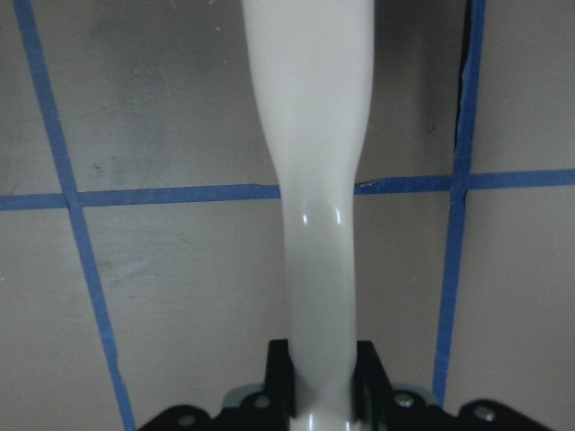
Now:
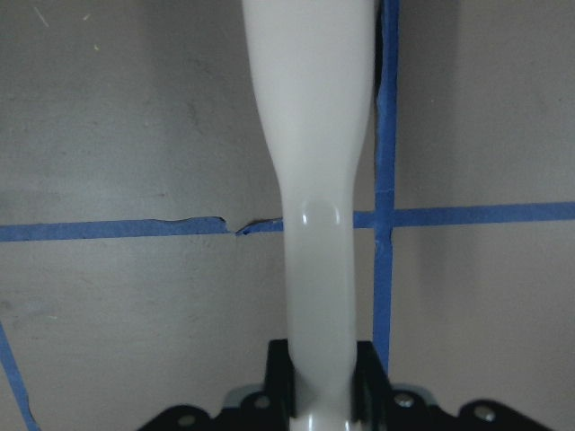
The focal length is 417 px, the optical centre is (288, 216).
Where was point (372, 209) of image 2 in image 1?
[450, 173]
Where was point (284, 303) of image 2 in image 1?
[364, 261]
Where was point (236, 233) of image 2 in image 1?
hidden
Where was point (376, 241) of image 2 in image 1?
[452, 204]
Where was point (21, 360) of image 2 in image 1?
[116, 318]
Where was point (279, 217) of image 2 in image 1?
[366, 182]
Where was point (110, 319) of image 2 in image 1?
[204, 278]
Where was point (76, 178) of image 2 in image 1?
[187, 146]
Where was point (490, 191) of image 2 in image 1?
[556, 157]
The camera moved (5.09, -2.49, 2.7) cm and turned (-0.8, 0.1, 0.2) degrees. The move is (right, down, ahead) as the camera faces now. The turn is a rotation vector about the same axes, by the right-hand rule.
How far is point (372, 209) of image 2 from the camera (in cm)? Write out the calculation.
Match in image 1: (450, 173)
Lens distortion: small
Without the rotation = (450, 173) rotated by (0.8, -0.1, -0.2) degrees = (449, 167)
Parallax in x = 449 - 372 = 77 px
Pixels from centre = 449 - 288 = 161 px
Depth = (focal length · move right - pixels from centre · move ahead) / parallax = (417 · 5.09 - 161 · 2.7) / 77 = (2122.53 - 434.7) / 77 = 1687.83 / 77 = 21.9 cm
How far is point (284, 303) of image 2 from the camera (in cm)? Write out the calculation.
Match in image 1: (364, 261)
Lens distortion: small
Without the rotation = (364, 261) rotated by (0.8, -0.1, -0.2) degrees = (363, 255)
Parallax in x = 363 - 284 = 79 px
Pixels from centre = 363 - 288 = 75 px
Depth = (focal length · move right - pixels from centre · move ahead) / parallax = (417 · 5.09 - 75 · 2.7) / 79 = (2122.53 - 202.5) / 79 = 1920.03 / 79 = 24.3 cm
